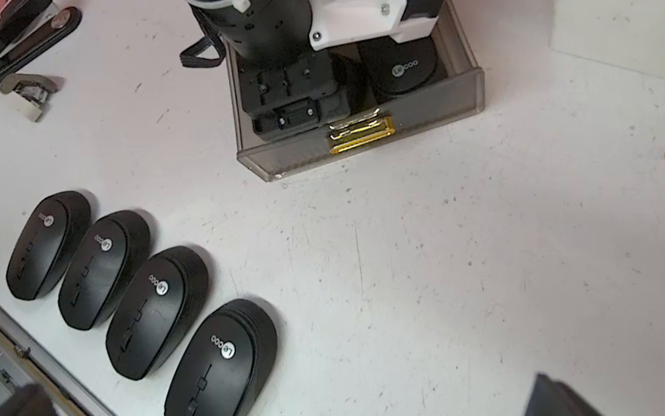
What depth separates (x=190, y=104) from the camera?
1.622 feet

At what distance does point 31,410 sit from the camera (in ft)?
0.30

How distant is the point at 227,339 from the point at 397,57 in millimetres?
229

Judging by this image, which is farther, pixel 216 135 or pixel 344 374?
pixel 216 135

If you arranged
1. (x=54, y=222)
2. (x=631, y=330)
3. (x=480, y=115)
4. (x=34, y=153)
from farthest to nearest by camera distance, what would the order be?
(x=34, y=153) → (x=54, y=222) → (x=480, y=115) → (x=631, y=330)

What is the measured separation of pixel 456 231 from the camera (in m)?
0.39

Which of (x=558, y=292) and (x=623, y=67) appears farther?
(x=623, y=67)

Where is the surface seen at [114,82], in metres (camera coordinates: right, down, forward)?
(-0.244, -0.131, 0.536)

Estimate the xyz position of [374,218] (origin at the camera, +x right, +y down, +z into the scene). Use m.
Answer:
(0.031, 0.005, 0.405)

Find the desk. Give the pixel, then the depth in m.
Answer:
(617,257), 0.353 m

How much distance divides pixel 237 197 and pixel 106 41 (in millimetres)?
281

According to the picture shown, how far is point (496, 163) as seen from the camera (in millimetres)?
393

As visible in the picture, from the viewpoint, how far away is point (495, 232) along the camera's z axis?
0.38 metres

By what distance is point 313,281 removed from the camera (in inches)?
15.81

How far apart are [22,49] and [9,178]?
15.8 centimetres

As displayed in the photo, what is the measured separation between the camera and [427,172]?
40.5cm

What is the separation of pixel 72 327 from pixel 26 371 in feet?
0.16

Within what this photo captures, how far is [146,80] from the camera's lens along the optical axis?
524mm

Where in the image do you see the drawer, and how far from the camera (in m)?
[459, 93], 0.383 m
